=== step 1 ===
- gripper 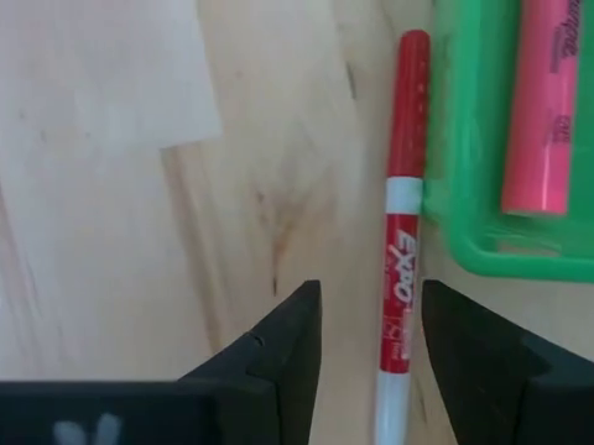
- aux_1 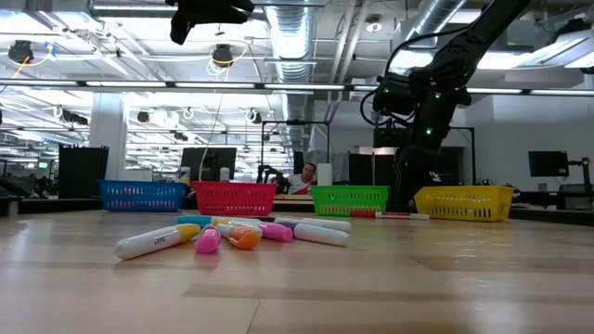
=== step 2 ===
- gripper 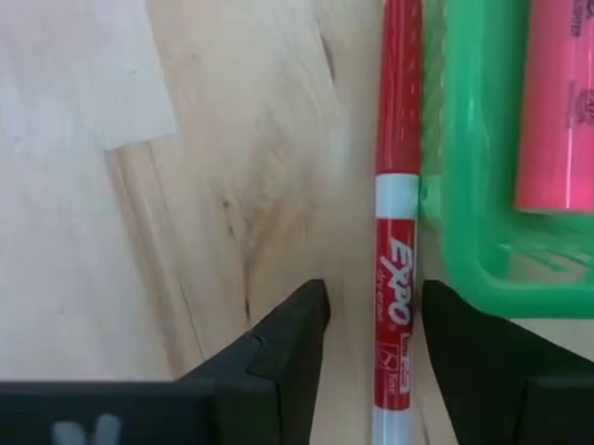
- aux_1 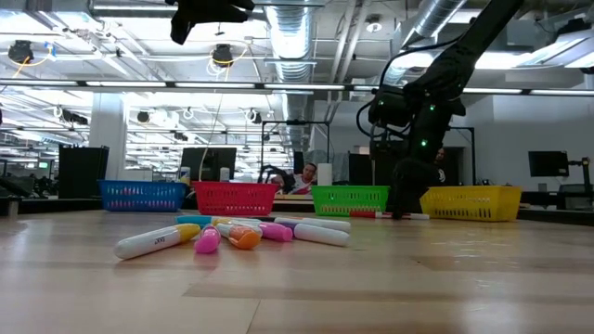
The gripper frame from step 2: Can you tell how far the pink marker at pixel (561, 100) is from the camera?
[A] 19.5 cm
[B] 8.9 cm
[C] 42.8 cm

B

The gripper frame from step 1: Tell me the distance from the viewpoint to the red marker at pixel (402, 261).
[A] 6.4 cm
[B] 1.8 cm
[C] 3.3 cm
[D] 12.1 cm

D

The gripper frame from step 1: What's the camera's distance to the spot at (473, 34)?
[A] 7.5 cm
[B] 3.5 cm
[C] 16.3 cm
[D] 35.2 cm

A

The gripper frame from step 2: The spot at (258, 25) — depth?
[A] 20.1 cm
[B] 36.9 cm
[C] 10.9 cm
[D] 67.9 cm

C

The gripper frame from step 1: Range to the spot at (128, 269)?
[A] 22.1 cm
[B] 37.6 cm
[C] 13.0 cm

C

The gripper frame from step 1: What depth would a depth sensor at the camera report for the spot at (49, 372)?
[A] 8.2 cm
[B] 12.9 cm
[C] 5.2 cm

B

